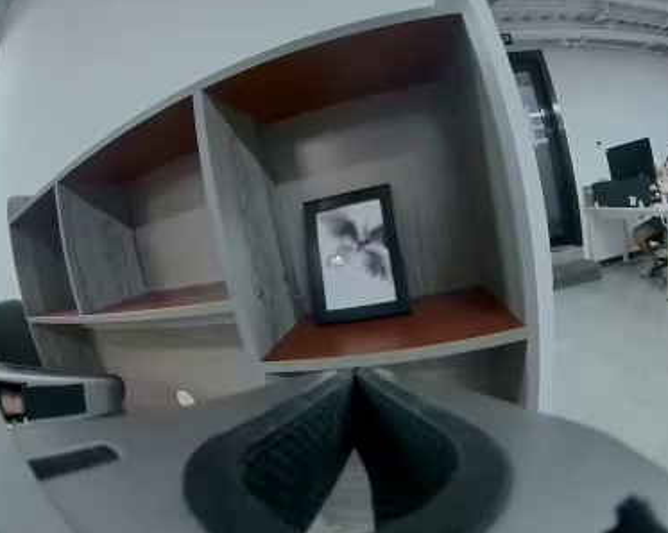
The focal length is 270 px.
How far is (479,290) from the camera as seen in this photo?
11.83 inches

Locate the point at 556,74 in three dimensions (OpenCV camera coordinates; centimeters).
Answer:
(240.6, -206.2, 194.0)

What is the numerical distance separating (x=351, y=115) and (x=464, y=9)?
0.598 feet

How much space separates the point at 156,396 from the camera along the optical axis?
20.28 inches

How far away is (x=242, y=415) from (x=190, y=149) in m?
0.399

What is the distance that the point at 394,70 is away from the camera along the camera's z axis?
0.239 m

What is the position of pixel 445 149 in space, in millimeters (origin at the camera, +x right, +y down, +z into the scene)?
(133, -140, 289)

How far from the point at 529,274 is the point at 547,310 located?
0.178m

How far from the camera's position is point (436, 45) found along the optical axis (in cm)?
19.5

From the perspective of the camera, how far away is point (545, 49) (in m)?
1.898

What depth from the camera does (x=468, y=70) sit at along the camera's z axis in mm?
183

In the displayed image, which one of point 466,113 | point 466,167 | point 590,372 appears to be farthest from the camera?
point 590,372

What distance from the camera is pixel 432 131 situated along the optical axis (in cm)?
28.8

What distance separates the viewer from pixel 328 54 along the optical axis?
19.7 cm

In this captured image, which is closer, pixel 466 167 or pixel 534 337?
pixel 534 337

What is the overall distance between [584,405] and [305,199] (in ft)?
5.599

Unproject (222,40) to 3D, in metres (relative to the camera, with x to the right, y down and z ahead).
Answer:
(-0.184, -0.350, 0.329)

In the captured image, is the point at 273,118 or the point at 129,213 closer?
the point at 273,118

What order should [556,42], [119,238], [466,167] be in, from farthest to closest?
[556,42]
[119,238]
[466,167]

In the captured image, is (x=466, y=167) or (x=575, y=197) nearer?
(x=466, y=167)

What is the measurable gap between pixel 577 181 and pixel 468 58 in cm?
323.6

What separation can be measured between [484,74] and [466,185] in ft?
0.492

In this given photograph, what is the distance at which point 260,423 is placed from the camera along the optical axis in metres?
0.071
